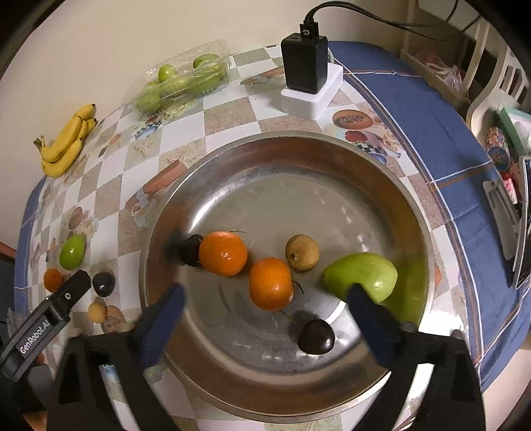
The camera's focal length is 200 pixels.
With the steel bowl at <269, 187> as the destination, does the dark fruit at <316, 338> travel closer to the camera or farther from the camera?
farther
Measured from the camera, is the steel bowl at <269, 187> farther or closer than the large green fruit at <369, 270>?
farther
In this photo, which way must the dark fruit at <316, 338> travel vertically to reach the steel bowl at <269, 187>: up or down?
up
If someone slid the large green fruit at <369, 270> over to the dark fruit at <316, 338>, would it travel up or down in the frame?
down
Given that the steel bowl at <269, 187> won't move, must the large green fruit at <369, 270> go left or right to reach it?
left
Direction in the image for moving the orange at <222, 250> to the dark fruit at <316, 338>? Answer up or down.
down
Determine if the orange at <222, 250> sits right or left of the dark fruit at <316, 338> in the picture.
left
